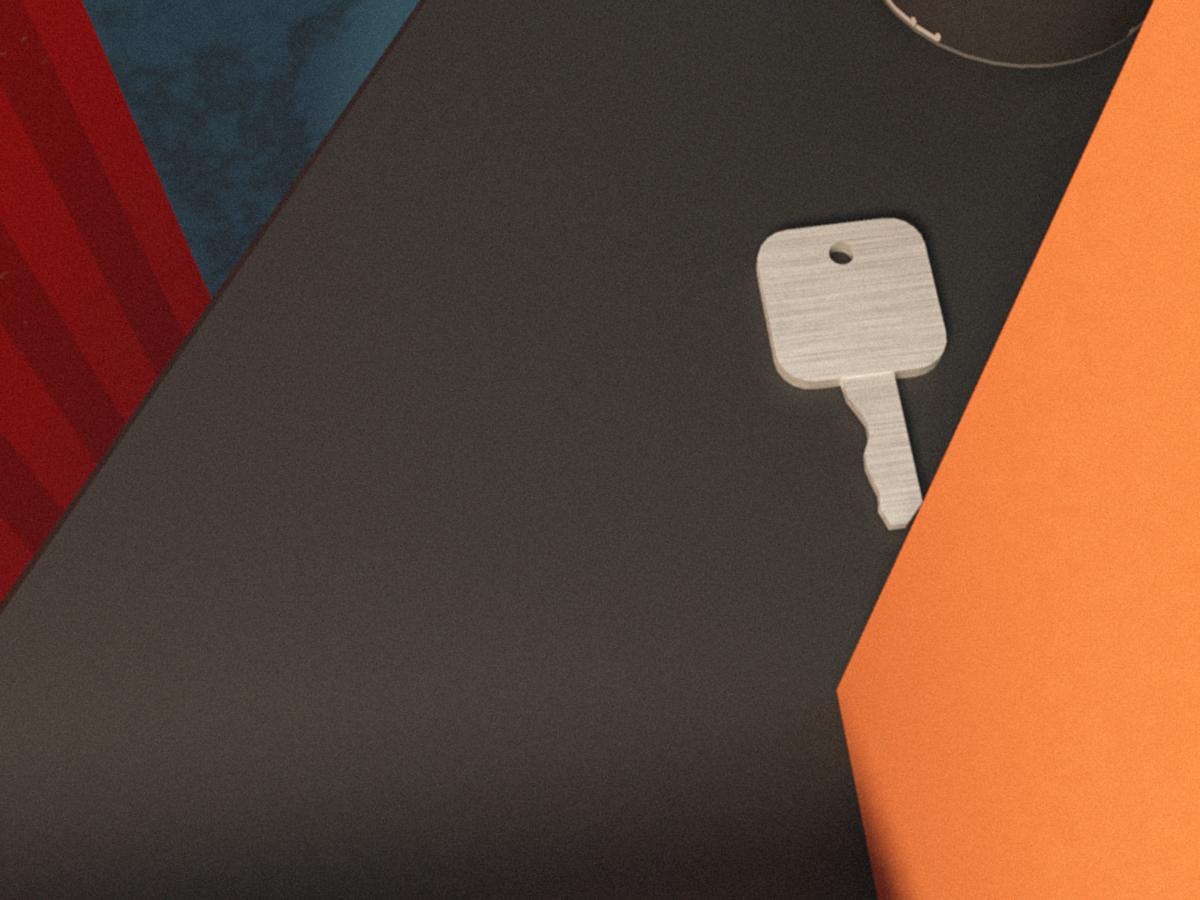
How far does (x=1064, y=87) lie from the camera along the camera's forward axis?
29.0cm

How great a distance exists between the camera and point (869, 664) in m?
0.22

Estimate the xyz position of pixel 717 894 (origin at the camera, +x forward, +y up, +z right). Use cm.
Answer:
(23.9, -6.0, 1.6)

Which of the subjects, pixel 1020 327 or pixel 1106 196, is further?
pixel 1020 327

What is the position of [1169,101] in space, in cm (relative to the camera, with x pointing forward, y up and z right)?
(10.6, 2.1, 3.4)

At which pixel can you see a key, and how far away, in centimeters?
(857, 333), 26.9 centimeters

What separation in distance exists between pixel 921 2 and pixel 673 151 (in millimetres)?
46

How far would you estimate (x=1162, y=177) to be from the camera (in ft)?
0.36

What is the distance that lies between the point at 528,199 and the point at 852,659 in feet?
0.31

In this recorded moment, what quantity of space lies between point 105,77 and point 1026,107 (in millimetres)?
533

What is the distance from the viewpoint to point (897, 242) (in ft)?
0.90

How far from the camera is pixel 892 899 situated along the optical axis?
228 mm

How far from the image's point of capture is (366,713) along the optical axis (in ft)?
0.82

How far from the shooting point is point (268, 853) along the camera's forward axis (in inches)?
9.50

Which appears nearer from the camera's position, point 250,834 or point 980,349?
point 250,834

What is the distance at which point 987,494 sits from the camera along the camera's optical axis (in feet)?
0.52

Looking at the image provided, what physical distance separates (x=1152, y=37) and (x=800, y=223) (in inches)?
6.81

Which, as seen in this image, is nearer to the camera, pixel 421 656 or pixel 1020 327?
pixel 1020 327
